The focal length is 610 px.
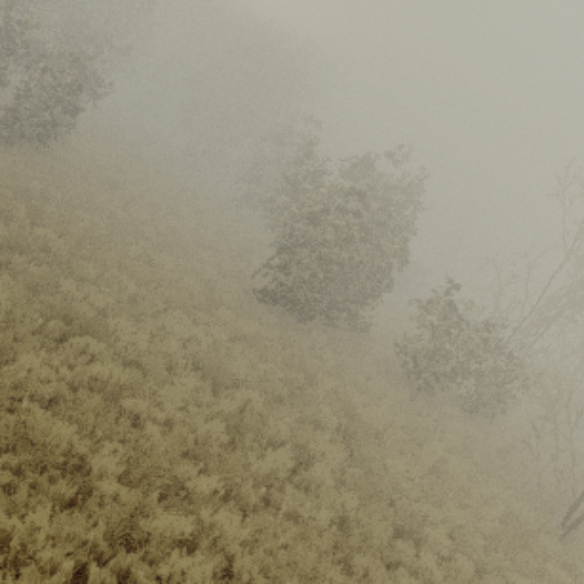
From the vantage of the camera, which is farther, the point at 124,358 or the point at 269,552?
the point at 124,358

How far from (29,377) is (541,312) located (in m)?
16.9

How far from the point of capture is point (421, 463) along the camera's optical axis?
13431 millimetres

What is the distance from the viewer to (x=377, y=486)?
11.9 metres

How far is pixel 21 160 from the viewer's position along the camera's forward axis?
20.4 meters

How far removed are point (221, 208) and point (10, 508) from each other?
98.3 ft

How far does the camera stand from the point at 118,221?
20.7m

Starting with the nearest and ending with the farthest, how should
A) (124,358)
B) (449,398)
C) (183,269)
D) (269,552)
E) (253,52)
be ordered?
(269,552), (124,358), (183,269), (449,398), (253,52)

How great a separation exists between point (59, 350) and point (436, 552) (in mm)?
7268

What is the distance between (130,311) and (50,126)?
10990 millimetres

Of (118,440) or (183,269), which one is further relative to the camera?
(183,269)

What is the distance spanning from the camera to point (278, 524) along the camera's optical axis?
351 inches

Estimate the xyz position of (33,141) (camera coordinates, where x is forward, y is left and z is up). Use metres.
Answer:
(21.77, 8.92, 5.30)

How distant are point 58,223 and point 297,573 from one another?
12742 millimetres

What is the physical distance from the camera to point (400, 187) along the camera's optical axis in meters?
23.7

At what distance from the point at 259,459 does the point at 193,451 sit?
1.07 m

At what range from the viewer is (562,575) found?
40.3 ft

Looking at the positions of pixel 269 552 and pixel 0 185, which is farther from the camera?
pixel 0 185

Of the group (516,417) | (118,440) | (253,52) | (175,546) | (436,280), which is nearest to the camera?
(175,546)

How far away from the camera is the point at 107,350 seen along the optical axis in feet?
37.2

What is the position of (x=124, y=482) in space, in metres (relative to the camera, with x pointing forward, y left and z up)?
(8.19, 2.11, -2.42)

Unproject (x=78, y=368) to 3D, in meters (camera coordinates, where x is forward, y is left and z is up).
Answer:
(10.02, 3.32, -1.17)
